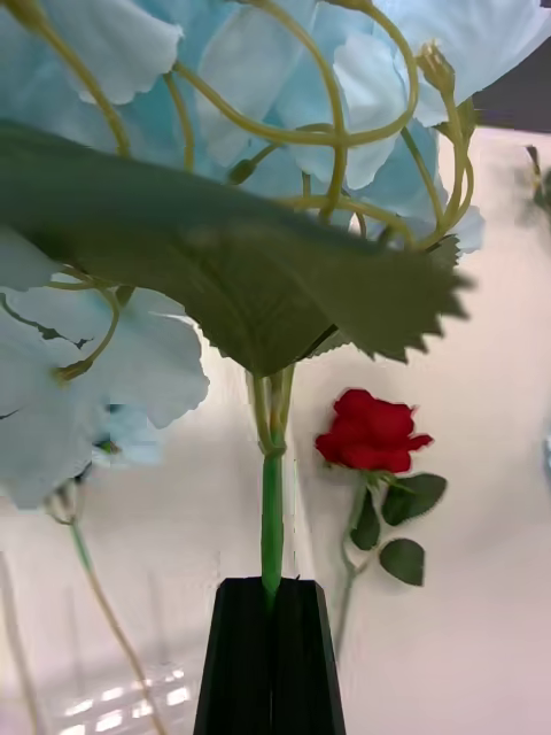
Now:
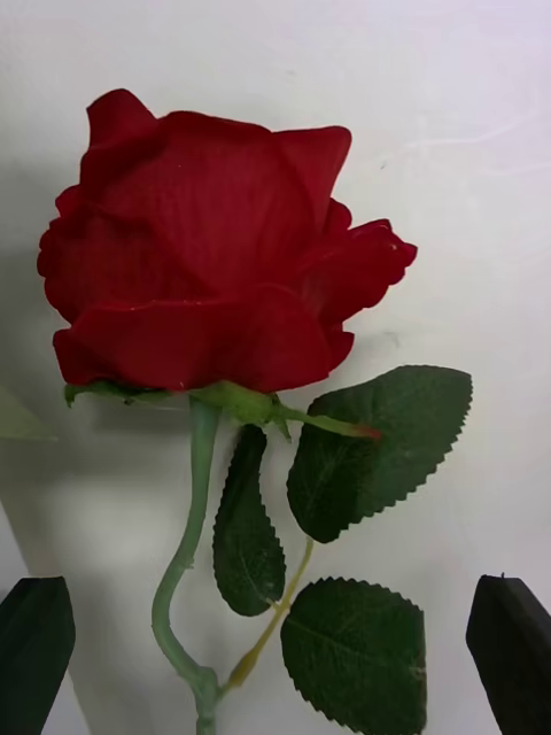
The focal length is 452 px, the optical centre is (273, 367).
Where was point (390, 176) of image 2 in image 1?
[422, 399]
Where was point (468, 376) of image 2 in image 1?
[444, 479]
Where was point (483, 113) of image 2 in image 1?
[458, 377]
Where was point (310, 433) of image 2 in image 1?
[391, 491]
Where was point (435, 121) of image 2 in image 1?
[440, 379]
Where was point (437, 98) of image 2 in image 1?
[442, 370]
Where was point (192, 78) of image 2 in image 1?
[359, 358]
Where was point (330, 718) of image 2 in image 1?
[396, 578]
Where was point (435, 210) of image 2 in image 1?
[437, 413]
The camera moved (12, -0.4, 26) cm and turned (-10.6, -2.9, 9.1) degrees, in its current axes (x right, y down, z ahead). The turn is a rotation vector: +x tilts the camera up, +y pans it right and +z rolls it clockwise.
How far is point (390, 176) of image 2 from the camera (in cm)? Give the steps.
In image 1: (422, 399)
Lens distortion: small
Without the rotation = (422, 399) rotated by (10.6, 2.9, -9.1) degrees = (446, 289)
Parallax in y = 289 - 176 = 113 px
Pixels from centre = 289 - 367 = -78 px
Depth = (focal length × move down - pixels from centre × move ahead) / parallax = (452 × (-0.4) - (-78) × 26) / 113 = (-180.8 - (-2028)) / 113 = 1847.2 / 113 = 16.3 cm
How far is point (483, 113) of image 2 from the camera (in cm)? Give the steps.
In image 1: (458, 377)
Lens distortion: small
Without the rotation = (458, 377) rotated by (10.6, 2.9, -9.1) degrees = (482, 260)
Parallax in y = 260 - 113 = 147 px
Pixels from centre = 260 - 367 = -107 px
Depth = (focal length × move down - pixels from centre × move ahead) / parallax = (452 × (-0.4) - (-107) × 26) / 147 = (-180.8 - (-2782)) / 147 = 2601.2 / 147 = 17.7 cm
